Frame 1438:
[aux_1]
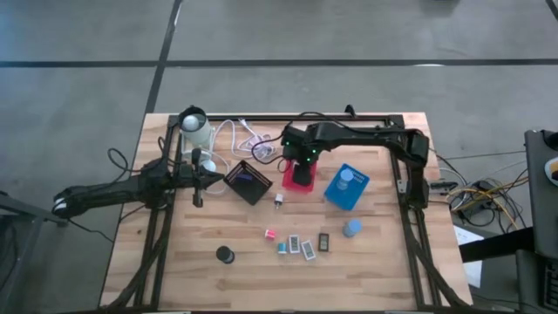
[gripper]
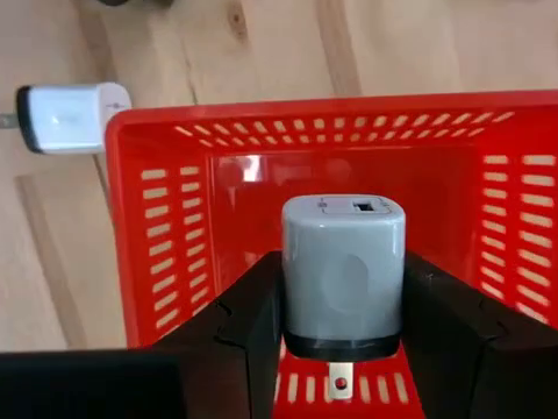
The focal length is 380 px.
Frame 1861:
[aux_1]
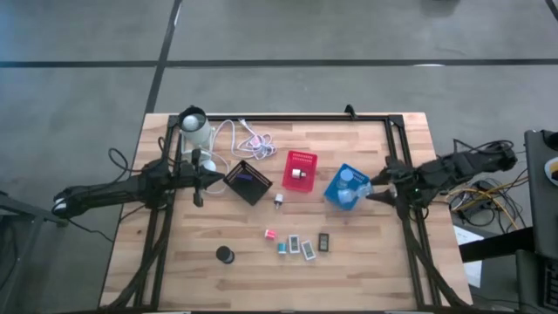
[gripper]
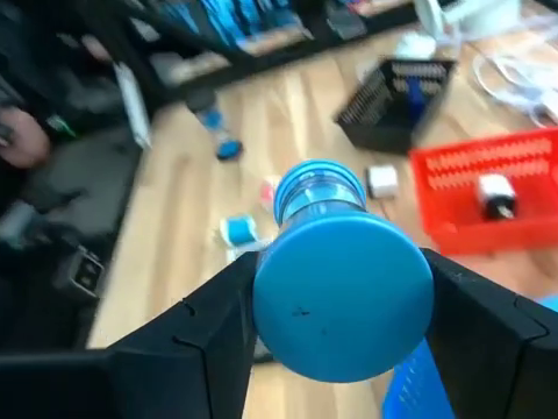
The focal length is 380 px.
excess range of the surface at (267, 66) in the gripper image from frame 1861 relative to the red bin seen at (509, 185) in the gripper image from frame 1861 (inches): 15.4
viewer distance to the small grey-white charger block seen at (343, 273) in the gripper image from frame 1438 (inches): 3.2
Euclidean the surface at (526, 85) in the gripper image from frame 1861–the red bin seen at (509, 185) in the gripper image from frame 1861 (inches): 7.5
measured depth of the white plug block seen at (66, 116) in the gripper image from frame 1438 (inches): 6.3
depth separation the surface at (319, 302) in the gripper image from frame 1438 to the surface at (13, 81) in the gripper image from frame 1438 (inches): 4.3
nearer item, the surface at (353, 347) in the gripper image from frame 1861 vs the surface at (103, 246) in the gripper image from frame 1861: surface at (353, 347) in the gripper image from frame 1861
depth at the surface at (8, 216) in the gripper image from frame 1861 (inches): 33.6
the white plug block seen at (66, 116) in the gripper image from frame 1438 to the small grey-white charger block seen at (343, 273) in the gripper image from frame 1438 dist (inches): 5.5
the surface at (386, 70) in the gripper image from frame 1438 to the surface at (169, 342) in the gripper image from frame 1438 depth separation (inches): 4.1
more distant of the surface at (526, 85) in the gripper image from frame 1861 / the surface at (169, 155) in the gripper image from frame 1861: surface at (169, 155) in the gripper image from frame 1861
